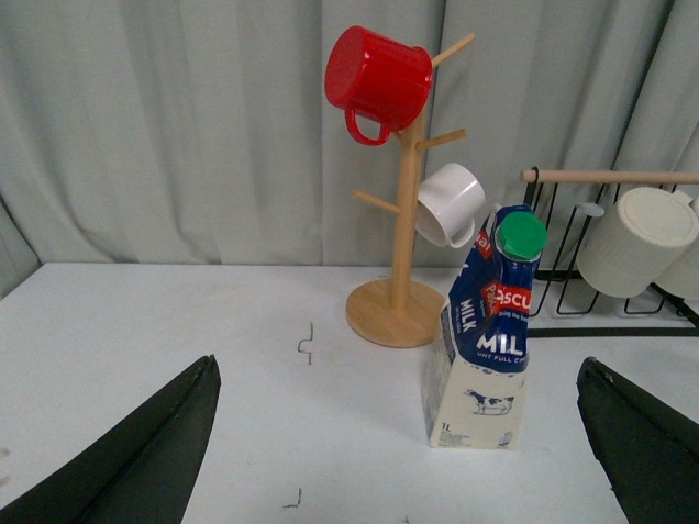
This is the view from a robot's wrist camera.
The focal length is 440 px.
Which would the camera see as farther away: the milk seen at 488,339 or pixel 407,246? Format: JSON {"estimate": "pixel 407,246"}
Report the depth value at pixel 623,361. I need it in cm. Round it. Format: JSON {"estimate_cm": 47}
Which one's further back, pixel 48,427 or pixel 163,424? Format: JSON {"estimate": "pixel 48,427"}
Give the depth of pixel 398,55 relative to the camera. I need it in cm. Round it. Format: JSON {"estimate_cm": 35}
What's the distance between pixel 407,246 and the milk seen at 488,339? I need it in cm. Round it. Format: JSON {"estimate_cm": 19}
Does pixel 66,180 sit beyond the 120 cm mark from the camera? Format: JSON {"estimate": false}
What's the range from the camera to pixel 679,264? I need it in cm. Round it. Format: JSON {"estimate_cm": 44}
